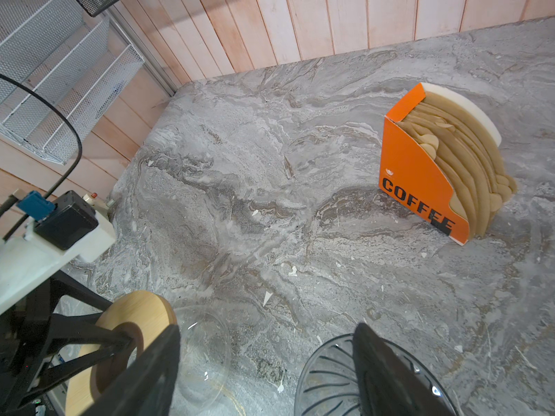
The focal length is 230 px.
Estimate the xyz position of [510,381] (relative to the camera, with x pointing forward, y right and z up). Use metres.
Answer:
(0.210, 0.197, -0.138)

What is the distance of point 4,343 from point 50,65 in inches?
25.35

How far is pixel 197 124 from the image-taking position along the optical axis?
59.9 cm

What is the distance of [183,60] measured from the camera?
0.68 m

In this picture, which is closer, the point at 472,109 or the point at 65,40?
the point at 472,109

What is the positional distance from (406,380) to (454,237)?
25.6cm

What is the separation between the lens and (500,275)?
243 millimetres

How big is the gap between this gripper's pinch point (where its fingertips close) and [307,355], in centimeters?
21.3

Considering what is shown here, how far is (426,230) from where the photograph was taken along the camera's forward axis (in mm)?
285

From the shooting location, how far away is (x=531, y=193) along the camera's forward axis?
0.26m

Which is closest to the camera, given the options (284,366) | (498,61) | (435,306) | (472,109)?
(472,109)

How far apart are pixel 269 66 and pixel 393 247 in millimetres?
513

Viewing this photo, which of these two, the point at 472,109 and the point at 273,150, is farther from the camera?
the point at 273,150

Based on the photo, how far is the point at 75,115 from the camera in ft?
1.66

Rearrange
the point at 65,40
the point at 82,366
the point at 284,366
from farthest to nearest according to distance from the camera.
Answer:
1. the point at 65,40
2. the point at 284,366
3. the point at 82,366

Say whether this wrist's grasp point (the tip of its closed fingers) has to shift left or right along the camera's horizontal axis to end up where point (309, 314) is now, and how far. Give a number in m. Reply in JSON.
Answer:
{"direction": "right", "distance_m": 0.044}

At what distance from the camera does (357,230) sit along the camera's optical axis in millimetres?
316

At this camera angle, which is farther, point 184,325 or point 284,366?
point 184,325

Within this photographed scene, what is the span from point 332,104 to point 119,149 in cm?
64.8

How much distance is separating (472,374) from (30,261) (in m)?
0.37

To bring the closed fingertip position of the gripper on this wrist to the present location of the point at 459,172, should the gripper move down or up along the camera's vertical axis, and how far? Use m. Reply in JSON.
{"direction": "up", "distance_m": 0.080}

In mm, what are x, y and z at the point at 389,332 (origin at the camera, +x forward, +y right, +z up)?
(254, 117, -123)

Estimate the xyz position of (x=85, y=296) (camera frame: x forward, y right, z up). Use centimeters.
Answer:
(22.8, -19.6, -8.4)

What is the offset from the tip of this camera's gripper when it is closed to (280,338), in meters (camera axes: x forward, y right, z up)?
(0.196, 0.008, -0.102)

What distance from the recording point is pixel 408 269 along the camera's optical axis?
10.76 inches

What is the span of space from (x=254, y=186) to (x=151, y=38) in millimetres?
584

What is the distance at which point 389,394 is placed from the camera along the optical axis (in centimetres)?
7.0
